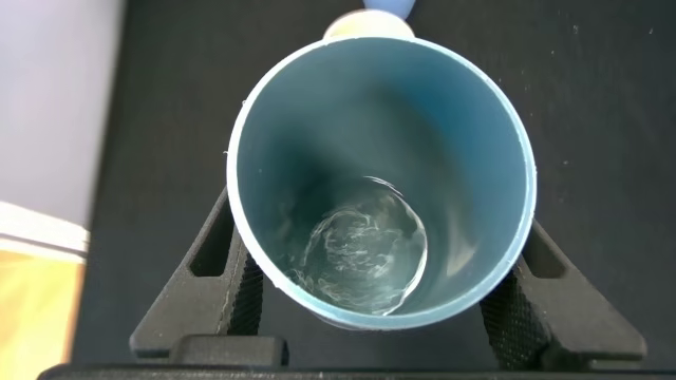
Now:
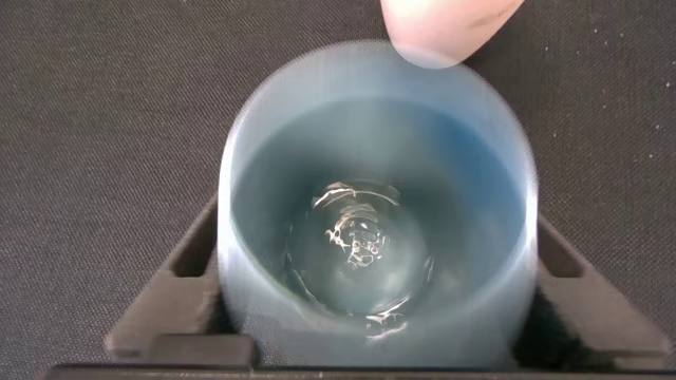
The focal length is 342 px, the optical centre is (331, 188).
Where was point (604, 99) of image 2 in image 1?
hidden
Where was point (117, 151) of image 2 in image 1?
[204, 196]
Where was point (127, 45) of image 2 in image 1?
[201, 139]
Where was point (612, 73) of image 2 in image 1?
hidden
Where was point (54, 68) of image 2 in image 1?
[161, 155]
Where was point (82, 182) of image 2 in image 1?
[186, 215]
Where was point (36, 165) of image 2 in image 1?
[158, 209]
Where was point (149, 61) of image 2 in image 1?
[215, 146]
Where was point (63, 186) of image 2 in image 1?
[175, 218]
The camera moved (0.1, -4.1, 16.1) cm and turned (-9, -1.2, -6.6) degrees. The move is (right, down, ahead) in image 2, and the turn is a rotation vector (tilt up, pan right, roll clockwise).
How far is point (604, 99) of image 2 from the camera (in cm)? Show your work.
Match in image 1: hidden, so can't triangulate
Estimated depth ~ 17.9 cm
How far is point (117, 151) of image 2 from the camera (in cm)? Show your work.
Match in image 1: (204, 196)
Lens distortion: small
With the camera's turn undone = (204, 196) rotated by (9, 1.2, 6.6) degrees = (214, 128)
Shift in x = 214 - 117 = 97 px
Pixels from centre = 214 - 331 = -117 px
Depth = (focal length * move right - pixels from centre * move ahead) / shift = (342 * 0.1 - (-117) * 16.1) / 97 = (34.2 - (-1883.7)) / 97 = 1917.9 / 97 = 19.8 cm
